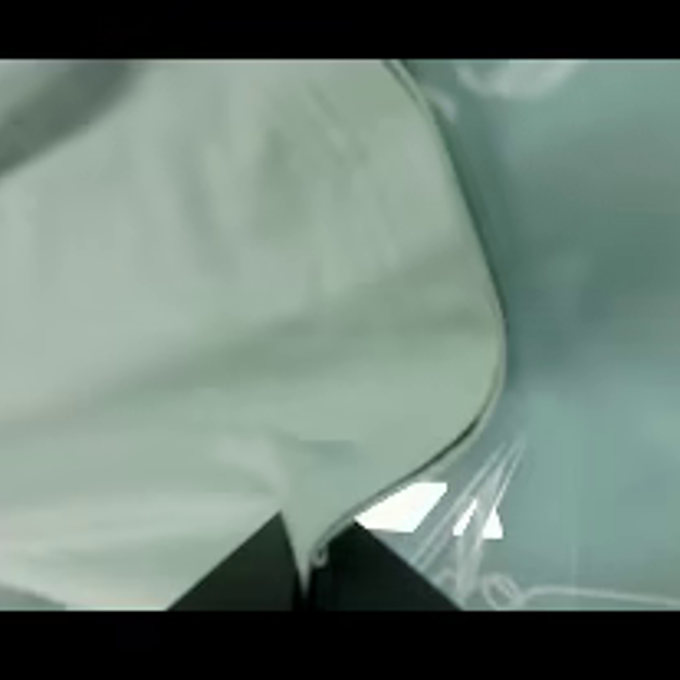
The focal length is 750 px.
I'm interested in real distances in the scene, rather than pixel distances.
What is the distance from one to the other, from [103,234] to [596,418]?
0.16 metres

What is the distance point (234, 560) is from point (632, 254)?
100 millimetres

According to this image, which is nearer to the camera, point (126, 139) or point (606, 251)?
point (606, 251)

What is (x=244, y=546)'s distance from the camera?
0.513ft

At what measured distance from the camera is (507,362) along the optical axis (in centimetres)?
18.1

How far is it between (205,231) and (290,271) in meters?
0.03

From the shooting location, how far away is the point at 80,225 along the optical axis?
0.796 feet

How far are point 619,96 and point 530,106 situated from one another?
0.02 m

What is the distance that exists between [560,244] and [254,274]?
0.283 feet

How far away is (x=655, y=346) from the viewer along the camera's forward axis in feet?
0.52

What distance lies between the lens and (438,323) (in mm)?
188

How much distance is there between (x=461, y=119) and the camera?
6.25 inches

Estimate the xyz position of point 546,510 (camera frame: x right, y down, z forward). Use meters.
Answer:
(0.053, 0.044, 0.194)

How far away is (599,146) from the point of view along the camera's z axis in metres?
0.15

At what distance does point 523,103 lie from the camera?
0.493ft

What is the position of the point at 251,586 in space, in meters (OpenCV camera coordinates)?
(-0.016, 0.046, 0.137)

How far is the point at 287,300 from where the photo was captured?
20.9 cm

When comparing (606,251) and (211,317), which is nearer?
(606,251)

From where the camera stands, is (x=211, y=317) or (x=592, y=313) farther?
(x=211, y=317)

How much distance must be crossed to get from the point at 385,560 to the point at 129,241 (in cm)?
13.4

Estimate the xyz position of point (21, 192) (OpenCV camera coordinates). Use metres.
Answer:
(-0.107, -0.050, 0.251)
